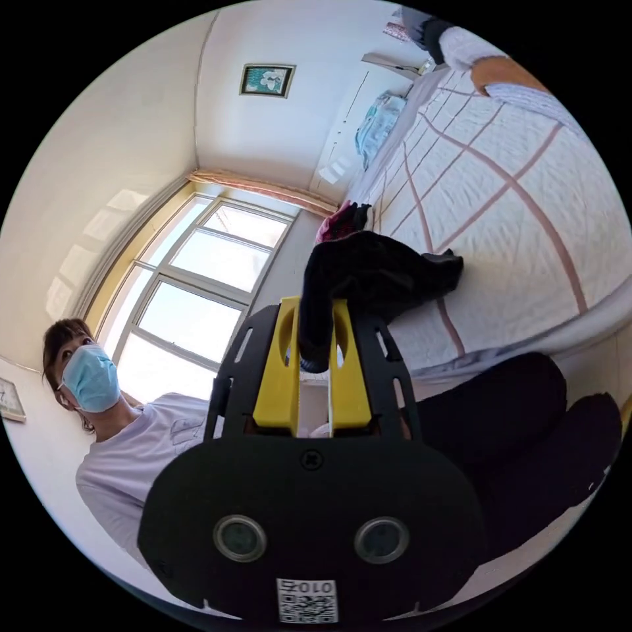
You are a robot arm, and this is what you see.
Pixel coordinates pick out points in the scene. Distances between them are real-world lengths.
**Question:** Length of the straight line joining pixel x=286, y=170 and pixel x=195, y=215? Reply in plain English.
**Answer:** Roughly 1.77 m in a straight line.

**Question:** Range to pixel x=232, y=169? Reply in plain English.
**Answer:** Maybe 2.31 m.

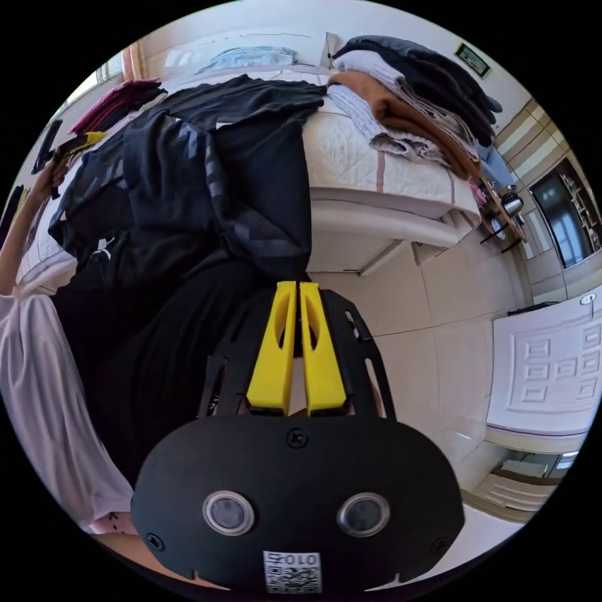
**Question:** Length of the straight line joining pixel x=347, y=213 and pixel x=426, y=193? Reply in plain English.
**Answer:** Roughly 0.19 m in a straight line.

**Question:** Range to pixel x=390, y=177? Reply in plain English.
**Answer:** Maybe 0.26 m.

